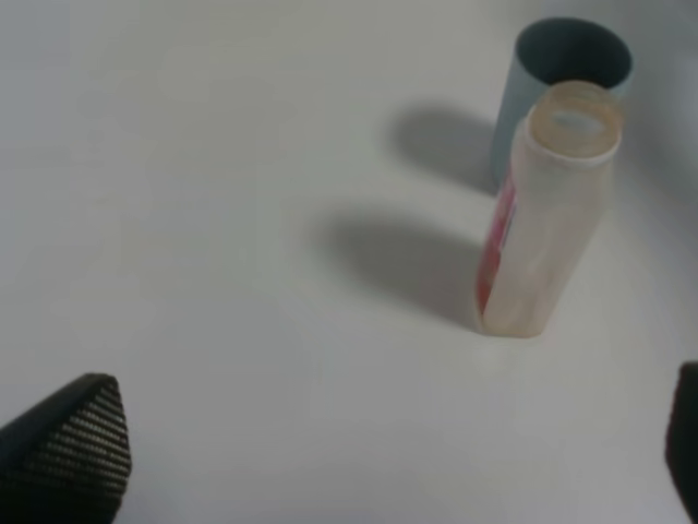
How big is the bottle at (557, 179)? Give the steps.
Actual size ≈ 14.6 cm
Edge pixels: (515, 335), (584, 82)
Apparent size = √((584 − 515)² + (335 − 82)²) = 262 px
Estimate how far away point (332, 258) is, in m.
0.420
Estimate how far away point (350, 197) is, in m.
0.452
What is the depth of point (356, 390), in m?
0.364
